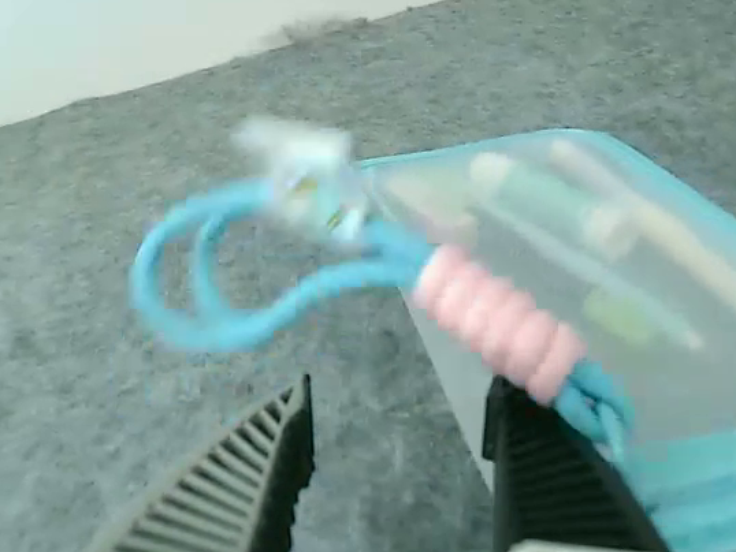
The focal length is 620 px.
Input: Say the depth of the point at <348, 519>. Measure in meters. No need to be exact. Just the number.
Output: 0.20
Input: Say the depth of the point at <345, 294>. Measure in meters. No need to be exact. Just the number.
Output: 0.27
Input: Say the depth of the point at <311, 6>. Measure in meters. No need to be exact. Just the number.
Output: 0.42
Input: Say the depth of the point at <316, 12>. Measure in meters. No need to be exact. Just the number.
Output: 0.42
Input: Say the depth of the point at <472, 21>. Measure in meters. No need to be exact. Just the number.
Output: 0.41
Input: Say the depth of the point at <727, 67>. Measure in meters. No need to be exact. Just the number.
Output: 0.33
